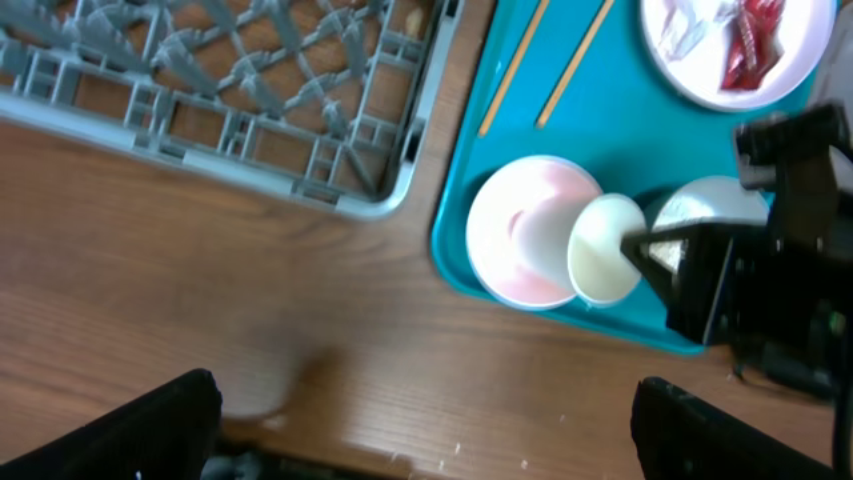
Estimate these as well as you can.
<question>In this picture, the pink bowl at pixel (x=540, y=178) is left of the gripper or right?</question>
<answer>Right</answer>
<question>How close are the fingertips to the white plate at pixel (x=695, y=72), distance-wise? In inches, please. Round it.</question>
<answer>17 in</answer>
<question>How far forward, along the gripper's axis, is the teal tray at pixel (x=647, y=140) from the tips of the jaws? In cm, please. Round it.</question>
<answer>33 cm</answer>
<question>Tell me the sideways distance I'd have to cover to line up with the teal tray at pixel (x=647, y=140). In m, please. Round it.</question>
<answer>0.20 m right</answer>
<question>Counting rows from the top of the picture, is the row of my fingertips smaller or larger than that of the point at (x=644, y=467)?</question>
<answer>Smaller</answer>
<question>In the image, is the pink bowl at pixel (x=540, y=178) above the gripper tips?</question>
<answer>Yes</answer>
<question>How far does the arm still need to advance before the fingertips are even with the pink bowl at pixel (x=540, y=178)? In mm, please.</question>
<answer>267 mm</answer>
